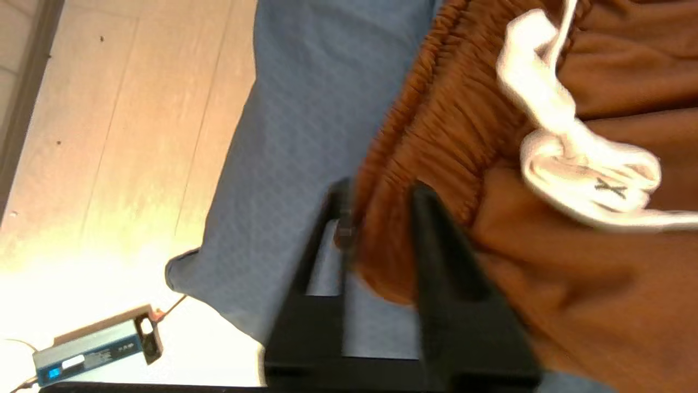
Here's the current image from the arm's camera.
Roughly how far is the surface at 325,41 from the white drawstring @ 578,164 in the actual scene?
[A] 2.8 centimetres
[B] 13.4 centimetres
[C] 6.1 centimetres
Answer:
B
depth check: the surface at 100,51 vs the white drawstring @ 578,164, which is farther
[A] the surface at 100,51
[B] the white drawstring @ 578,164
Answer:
A
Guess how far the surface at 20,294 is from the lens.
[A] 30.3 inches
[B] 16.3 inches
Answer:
A
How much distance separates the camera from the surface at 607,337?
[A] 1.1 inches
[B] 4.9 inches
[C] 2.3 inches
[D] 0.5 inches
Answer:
B
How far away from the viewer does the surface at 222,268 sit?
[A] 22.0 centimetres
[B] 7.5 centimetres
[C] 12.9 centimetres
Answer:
A
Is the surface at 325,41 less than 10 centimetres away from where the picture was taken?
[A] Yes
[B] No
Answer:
B
